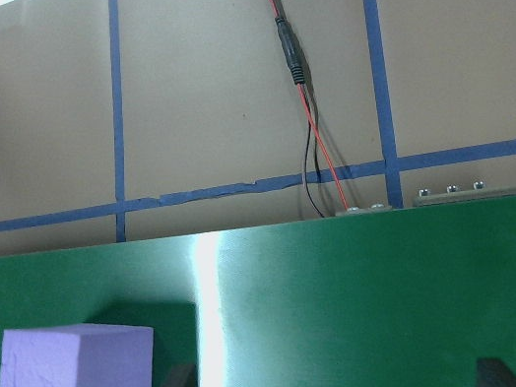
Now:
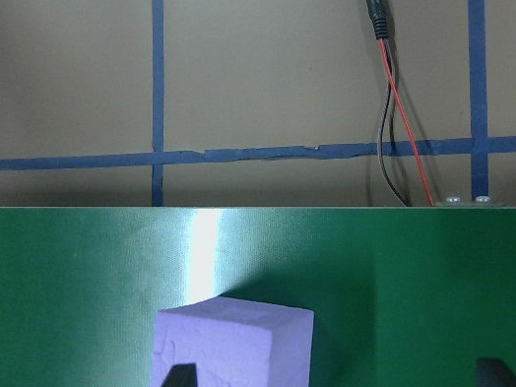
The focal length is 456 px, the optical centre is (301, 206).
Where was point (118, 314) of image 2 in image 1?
hidden
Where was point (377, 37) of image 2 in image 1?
[295, 83]
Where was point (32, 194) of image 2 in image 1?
[15, 251]
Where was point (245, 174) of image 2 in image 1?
[195, 213]
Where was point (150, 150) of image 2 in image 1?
[114, 200]
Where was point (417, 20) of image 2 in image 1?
[328, 65]
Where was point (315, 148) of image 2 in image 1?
[253, 183]
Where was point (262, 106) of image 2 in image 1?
[206, 152]
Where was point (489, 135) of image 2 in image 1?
[398, 156]
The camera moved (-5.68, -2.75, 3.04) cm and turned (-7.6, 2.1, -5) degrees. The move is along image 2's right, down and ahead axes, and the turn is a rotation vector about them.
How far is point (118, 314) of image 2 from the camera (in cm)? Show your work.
Same point in image 1: hidden, so can't triangulate
Depth ≈ 28.4 cm
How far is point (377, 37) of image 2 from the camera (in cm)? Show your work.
Same point in image 1: (295, 83)
Lens distortion: small
Corrected for the turn = (295, 83) rotated by (7.6, -2.1, 5) degrees = (292, 14)
Parallax in x = 292 − 377 = -85 px
Pixels from centre = 292 − 301 = -9 px
Depth = (focal length × move right − pixels from centre × move ahead) ÷ parallax = (456 × (-5.68) − (-9) × 3.04) ÷ (-85) = (-2590.08 − (-27.36)) ÷ (-85) = -2562.72 ÷ (-85) = 30.1 cm
